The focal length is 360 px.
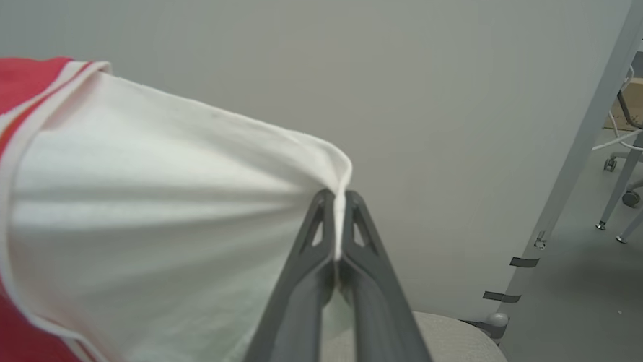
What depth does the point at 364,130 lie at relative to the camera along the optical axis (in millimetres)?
563

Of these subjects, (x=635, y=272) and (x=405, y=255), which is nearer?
(x=405, y=255)

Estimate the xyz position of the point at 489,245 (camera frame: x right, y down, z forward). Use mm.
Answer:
(304, 116, 636)

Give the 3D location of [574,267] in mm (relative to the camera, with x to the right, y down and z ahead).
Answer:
(914, 314, 1257)

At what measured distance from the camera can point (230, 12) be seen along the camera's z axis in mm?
505

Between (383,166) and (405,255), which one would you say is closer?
(383,166)

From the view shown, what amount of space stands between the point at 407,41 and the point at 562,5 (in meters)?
0.196

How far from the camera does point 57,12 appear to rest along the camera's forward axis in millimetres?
551

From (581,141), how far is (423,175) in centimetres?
23.5

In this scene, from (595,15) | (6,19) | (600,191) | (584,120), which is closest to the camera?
(595,15)

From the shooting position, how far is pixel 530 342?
99.5cm

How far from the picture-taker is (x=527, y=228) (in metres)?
0.604

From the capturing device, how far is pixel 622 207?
1.577 meters

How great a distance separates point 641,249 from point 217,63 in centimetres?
170.5

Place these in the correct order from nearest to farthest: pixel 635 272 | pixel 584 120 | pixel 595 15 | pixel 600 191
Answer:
pixel 595 15 → pixel 584 120 → pixel 635 272 → pixel 600 191

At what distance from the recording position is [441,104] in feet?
1.705

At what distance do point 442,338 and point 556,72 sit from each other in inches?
15.93

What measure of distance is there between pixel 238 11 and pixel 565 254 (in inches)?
56.07

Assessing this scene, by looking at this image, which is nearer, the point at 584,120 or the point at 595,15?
the point at 595,15

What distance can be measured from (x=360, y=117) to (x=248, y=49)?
0.200m

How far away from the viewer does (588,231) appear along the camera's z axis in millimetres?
1442

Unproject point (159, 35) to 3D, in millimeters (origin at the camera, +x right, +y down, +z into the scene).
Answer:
(-254, -227, 542)

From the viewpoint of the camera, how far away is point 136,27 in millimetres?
541
